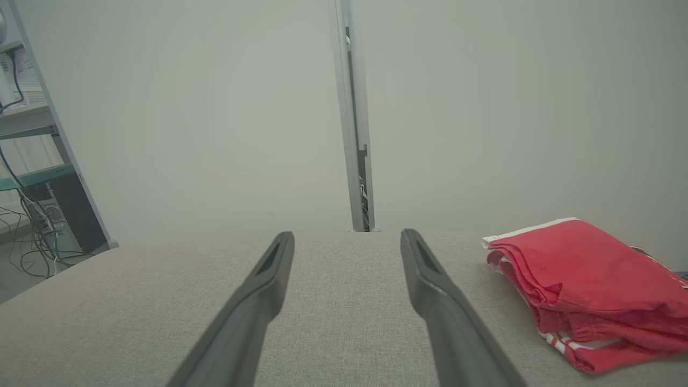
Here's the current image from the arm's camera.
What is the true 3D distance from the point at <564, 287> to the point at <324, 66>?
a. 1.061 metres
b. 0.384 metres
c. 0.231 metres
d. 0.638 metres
d. 0.638 metres
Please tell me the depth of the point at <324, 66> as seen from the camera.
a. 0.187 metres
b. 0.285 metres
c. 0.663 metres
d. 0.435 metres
c. 0.663 metres
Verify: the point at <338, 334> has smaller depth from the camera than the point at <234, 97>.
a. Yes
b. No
a. Yes
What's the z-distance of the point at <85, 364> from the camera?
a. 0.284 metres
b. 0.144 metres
a. 0.284 metres
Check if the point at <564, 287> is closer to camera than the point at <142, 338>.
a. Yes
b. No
a. Yes
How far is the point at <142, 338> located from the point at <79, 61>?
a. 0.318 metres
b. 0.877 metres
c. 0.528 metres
b. 0.877 metres
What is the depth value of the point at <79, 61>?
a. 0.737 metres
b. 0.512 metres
a. 0.737 metres
